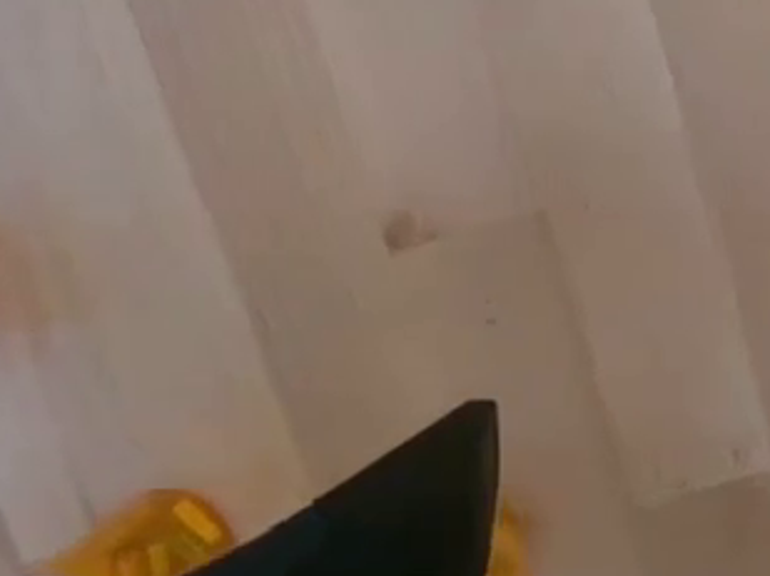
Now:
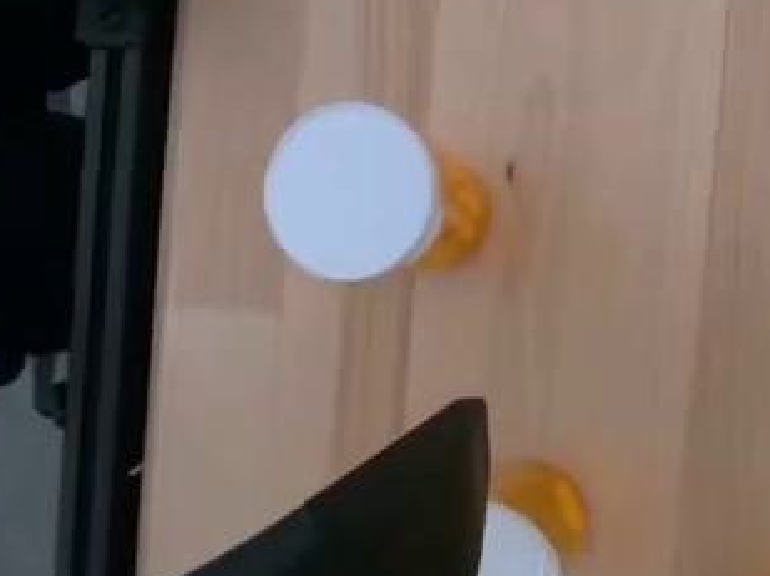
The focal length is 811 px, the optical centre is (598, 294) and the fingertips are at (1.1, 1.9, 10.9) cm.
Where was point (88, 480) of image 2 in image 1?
out of view
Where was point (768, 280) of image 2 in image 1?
[287, 225]
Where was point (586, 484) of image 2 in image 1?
[211, 497]
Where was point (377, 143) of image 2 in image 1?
out of view
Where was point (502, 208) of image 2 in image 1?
out of view
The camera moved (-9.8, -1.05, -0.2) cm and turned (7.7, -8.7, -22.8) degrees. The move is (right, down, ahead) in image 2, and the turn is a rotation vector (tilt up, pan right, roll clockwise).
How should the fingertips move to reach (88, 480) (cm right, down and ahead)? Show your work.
Same point in image 1: out of view, so can't triangulate
Depth by eye ≈ 27.1 cm
Right of the camera ≈ -17.2 cm
Down from the camera ≈ 6.3 cm
From the fingertips = (right, down, depth) − fingertips = (-17.2, 6.3, 27.1) − (1.1, 1.9, 10.9) = (-18.3, 4.4, 16.2) cm
Between the fingers? no
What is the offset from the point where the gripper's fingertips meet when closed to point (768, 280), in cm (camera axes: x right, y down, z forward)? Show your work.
Same point in image 1: (287, 225)
Lens distortion: small
Corrected for the turn = (287, 225) rotated by (-7.7, 8.7, 22.8) degrees = (448, 247)
Parallax in x = 448 − 768 = -320 px
Pixels from centre = 448 − 598 = -150 px
Depth = (focal length × move right − pixels from centre × move ahead) ÷ parallax = (811 × (-9.8) − (-150) × (-0.2)) ÷ (-320) = (-7947.8 − 30) ÷ (-320) = -7977.8 ÷ (-320) = 24.9 cm
Right of the camera = (x − centre x) × depth ÷ focal length = (768 − 598) × 24.9 ÷ 811 = 5.2 cm
Down from the camera = (y − centre y) × depth ÷ focal length = (280 − 294) × 24.9 ÷ 811 = -0.4 cm
From the fingertips = (right, down, depth) − fingertips = (5.2, -0.4, 24.9) − (1.1, 1.9, 10.9) = (4.1, -2.3, 14.0) cm
Between the fingers? no
